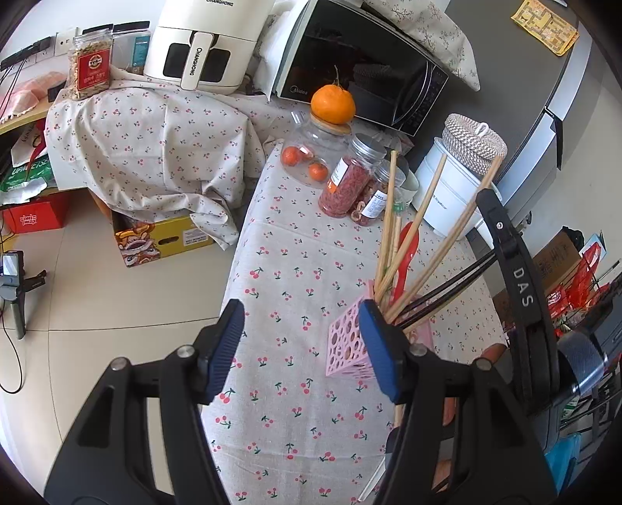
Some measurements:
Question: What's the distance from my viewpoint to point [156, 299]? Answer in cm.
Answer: 50.9 cm

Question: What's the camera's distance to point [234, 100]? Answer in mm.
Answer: 420 mm

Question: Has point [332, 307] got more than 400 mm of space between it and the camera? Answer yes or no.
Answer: no

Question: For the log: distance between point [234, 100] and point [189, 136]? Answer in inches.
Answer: 4.7 in

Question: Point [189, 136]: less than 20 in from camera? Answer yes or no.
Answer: yes

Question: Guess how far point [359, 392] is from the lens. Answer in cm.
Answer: 23.7 cm

